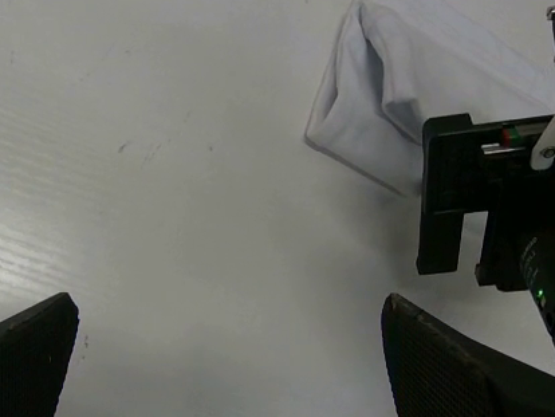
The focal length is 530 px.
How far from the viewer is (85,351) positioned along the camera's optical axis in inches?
9.80

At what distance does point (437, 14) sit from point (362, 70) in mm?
95

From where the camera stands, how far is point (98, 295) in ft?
0.843

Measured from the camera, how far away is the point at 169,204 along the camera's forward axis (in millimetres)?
283

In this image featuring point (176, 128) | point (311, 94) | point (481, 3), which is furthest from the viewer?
point (481, 3)

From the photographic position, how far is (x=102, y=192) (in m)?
0.267

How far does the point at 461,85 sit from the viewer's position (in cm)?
40.2

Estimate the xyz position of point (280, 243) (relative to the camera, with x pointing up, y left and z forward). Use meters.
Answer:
(-0.021, -0.002, 0.310)

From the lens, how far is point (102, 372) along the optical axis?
25.1 cm

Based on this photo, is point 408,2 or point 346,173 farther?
point 408,2

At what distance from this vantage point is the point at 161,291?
272mm

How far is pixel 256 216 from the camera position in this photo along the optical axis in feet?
1.005

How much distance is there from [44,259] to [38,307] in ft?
0.448

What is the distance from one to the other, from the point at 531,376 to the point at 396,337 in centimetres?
4.5

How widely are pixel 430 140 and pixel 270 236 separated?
0.359 feet

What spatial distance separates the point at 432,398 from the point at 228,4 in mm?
277

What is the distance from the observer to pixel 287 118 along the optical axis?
328mm

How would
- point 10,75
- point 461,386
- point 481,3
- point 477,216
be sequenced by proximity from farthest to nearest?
point 481,3
point 477,216
point 10,75
point 461,386

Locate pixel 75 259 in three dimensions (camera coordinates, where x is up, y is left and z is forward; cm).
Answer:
(-2.5, 10.0, 25.5)

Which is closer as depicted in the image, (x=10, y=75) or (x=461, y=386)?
(x=461, y=386)

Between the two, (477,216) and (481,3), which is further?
(481,3)

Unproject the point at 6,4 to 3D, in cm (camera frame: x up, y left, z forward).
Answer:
(10.2, 13.6, 26.1)

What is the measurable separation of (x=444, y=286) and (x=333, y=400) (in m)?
0.115
